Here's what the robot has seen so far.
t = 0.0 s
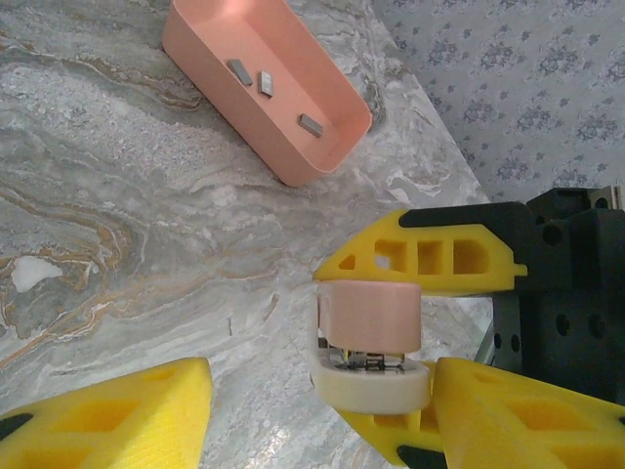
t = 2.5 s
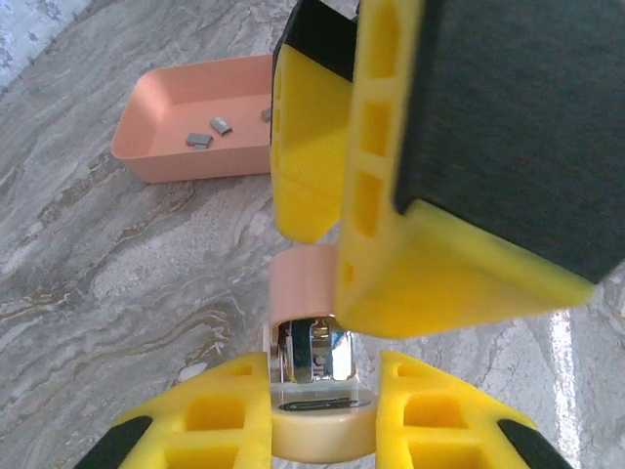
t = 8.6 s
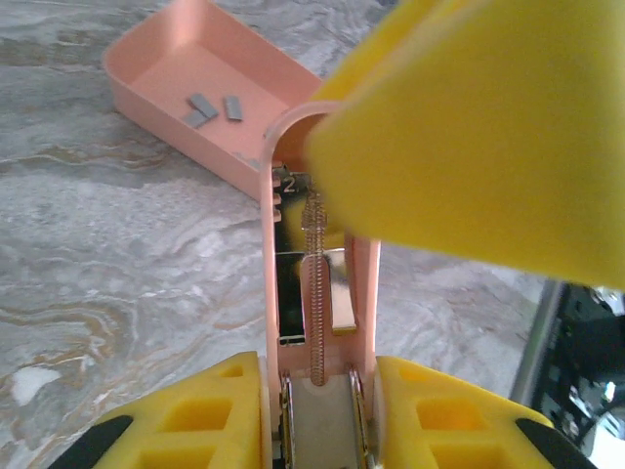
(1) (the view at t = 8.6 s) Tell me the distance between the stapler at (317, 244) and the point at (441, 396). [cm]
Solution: 3.6 cm
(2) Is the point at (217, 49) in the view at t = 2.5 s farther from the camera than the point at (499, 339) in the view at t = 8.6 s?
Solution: yep
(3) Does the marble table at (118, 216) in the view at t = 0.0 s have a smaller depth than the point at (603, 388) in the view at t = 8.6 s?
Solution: yep
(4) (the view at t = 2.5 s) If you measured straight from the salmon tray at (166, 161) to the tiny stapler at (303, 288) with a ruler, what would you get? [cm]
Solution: 30.5 cm
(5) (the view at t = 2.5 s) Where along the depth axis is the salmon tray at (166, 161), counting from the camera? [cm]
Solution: 34.1 cm
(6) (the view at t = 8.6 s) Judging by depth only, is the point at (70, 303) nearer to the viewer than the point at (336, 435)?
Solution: nope
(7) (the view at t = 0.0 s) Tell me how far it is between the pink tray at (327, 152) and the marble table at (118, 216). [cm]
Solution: 21.5 cm
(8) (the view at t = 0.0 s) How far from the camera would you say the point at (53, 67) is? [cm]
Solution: 24.6 cm
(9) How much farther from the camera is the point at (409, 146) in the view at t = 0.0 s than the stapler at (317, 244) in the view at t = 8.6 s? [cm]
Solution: 43.8 cm
